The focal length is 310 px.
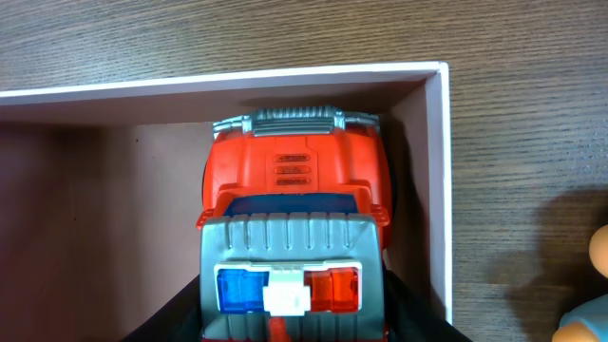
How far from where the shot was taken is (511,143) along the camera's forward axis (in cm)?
15.2

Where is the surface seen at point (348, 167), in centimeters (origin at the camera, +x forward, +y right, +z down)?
(8.9, 1.4, -0.1)

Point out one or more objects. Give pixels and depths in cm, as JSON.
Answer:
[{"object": "red toy truck", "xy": [290, 200], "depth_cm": 8.4}]

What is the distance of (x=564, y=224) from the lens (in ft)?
0.496

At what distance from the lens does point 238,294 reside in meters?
0.068

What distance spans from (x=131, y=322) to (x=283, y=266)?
0.558ft

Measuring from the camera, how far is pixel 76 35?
17.9cm

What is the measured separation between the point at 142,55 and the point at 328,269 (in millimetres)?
168

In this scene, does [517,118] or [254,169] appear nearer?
[254,169]

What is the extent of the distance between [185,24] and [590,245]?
231mm

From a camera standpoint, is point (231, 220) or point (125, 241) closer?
point (231, 220)

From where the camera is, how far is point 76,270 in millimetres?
187

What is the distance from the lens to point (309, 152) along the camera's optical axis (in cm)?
9.0

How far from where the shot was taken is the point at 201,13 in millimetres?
168

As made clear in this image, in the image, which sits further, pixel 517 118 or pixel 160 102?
pixel 517 118

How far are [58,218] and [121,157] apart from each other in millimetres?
51

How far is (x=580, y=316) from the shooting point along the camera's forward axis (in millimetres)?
133

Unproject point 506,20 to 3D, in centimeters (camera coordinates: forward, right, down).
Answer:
(14.9, 10.0, -7.3)
